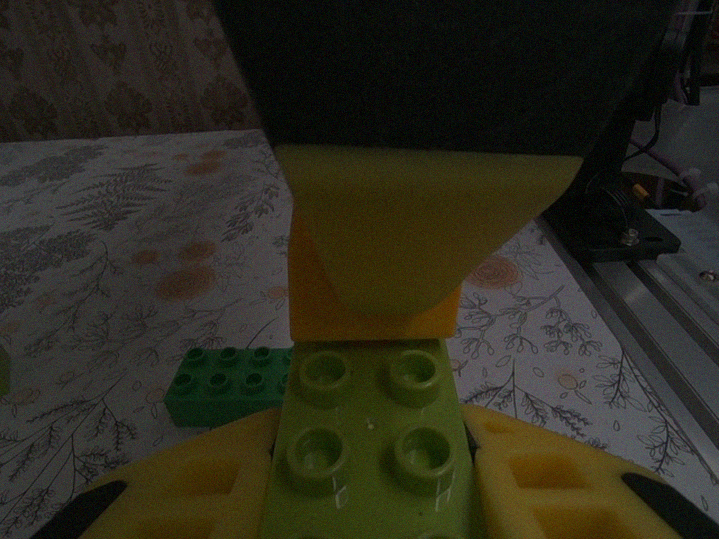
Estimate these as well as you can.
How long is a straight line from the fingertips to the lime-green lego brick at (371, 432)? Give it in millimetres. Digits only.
24
